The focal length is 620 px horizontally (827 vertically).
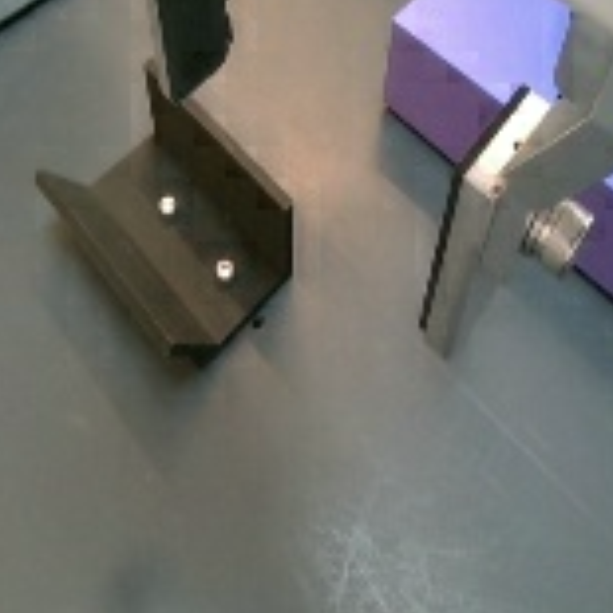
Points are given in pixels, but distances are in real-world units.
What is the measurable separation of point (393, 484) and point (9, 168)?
277 millimetres

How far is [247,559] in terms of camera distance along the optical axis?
11.29 inches

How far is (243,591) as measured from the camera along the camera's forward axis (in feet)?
0.92

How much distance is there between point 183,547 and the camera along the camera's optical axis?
11.32 inches

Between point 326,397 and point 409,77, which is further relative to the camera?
point 409,77

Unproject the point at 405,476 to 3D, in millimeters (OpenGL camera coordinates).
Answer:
(49, -63, -307)

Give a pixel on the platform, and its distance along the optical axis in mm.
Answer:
(488,53), 361 mm

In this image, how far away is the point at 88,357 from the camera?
32.8 cm

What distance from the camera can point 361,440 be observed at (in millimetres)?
314

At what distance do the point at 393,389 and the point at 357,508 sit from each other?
53mm

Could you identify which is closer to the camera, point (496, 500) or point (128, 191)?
point (496, 500)

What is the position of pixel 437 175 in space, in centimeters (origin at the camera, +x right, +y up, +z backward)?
(8.2, 6.2, -39.2)

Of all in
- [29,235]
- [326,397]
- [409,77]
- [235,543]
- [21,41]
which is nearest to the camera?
[235,543]

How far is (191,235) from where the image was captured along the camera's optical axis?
1.173 ft

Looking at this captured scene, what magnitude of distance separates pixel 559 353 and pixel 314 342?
0.437 feet

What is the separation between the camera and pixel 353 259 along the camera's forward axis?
1.189 feet

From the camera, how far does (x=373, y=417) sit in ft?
1.05

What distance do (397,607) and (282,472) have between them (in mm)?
71

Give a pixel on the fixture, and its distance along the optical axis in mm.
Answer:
(168, 227), 359 mm
